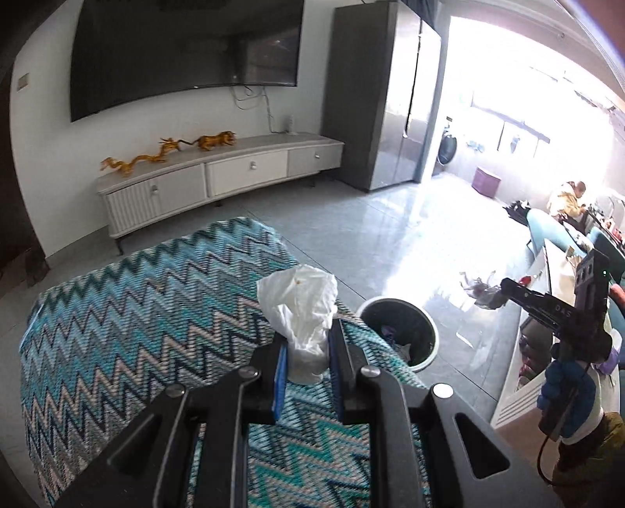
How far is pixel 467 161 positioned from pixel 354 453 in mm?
4067

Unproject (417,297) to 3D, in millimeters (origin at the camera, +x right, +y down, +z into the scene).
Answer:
(512, 162, 1050)

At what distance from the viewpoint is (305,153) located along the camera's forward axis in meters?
1.638

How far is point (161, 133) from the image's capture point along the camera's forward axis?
107.2 centimetres

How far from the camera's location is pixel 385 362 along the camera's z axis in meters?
0.287

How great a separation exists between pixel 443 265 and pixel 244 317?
1.301 metres

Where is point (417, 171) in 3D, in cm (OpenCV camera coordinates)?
(120.4, -102.1, 234.9)

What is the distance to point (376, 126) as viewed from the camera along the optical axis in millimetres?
1561

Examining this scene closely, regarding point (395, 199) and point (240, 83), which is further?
point (395, 199)

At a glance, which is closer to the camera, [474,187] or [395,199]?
[395,199]

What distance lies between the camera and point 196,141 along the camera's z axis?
1221mm

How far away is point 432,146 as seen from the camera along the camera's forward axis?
2.177 meters

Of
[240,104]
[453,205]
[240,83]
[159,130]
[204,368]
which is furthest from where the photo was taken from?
[453,205]

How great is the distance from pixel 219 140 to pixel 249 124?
32.5cm

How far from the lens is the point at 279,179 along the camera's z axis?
5.304ft

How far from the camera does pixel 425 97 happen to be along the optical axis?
1.669 meters

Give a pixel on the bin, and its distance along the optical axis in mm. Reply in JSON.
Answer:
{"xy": [398, 332], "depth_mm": 694}

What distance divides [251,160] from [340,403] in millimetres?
1531
